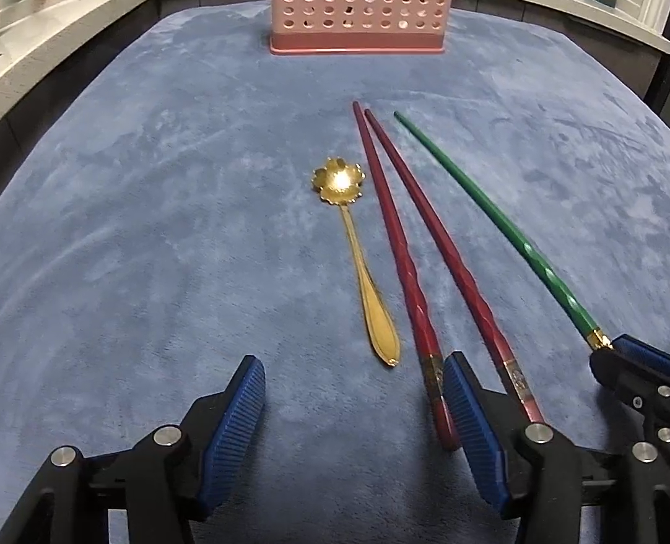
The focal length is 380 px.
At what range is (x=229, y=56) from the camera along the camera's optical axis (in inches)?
13.12

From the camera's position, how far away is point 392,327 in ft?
0.526

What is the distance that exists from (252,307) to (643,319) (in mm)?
209

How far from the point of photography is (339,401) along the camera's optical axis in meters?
0.143

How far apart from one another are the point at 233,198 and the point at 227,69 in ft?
0.614

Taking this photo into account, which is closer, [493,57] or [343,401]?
[343,401]

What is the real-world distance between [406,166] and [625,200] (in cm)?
17.1

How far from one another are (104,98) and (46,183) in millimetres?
123

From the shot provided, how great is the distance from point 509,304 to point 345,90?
21.3 cm

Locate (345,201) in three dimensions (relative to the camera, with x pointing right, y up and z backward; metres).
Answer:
(0.005, 0.038, -0.203)

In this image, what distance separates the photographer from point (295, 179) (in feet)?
0.708

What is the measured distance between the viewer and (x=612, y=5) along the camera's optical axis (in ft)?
2.403

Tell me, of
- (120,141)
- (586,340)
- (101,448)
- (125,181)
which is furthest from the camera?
(120,141)

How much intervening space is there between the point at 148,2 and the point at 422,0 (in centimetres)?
56.6

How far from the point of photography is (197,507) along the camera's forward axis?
0.063m

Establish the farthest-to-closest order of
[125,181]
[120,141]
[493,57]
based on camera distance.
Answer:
1. [493,57]
2. [120,141]
3. [125,181]

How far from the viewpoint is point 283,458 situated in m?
0.129

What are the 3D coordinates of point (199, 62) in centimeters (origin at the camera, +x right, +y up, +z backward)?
(-14.0, 21.1, -32.7)

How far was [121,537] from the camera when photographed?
0.103 m

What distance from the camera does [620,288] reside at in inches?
6.80

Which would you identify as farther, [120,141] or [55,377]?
[120,141]

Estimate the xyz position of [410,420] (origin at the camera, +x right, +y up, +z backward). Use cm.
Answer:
(2.9, -5.8, -13.8)

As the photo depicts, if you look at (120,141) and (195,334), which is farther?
(120,141)
